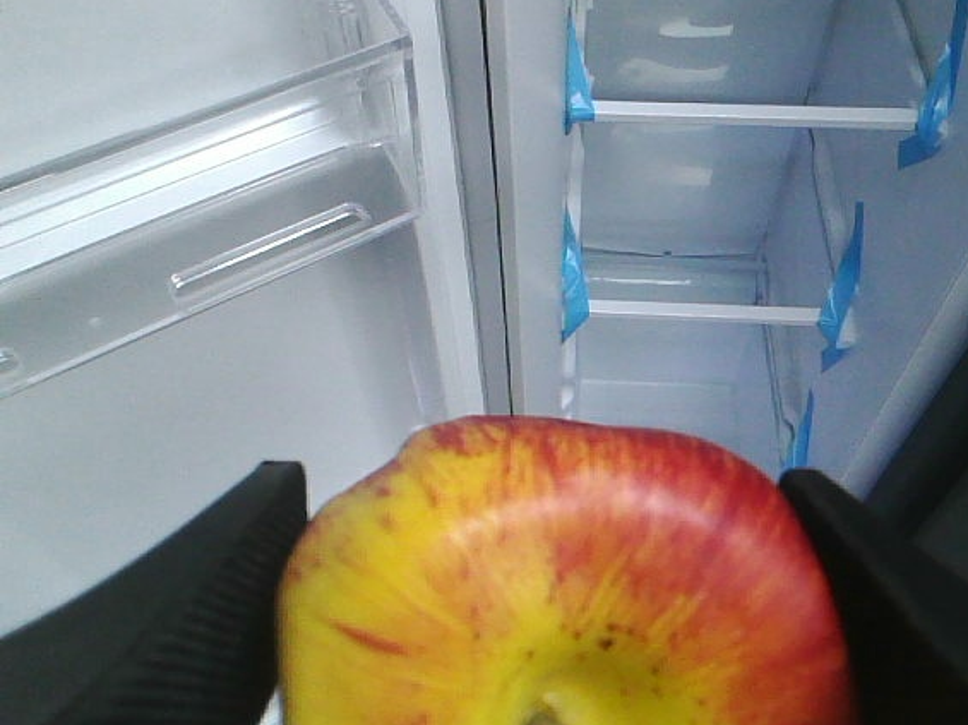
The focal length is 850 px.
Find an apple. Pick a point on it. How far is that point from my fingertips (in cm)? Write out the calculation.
Where the fingertips would meet: pixel (545, 529), depth ≈ 12.0 cm
Apple: pixel (538, 587), depth ≈ 8.9 cm
Ahead = object depth - fingertip depth = 8.9 - 12.0 = -3.1 cm
Right of the fingertips ≈ -0.1 cm
Down from the fingertips ≈ -0.2 cm
Total distance = √(ahead² + right² + down²) = √((-3.1)² + (-0.1)² + (-0.2)²) = 3.1 cm
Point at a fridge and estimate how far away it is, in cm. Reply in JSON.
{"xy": [314, 167], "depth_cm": 32.6}
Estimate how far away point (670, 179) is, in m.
0.99
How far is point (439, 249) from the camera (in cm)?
40.5
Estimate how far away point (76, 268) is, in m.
0.30
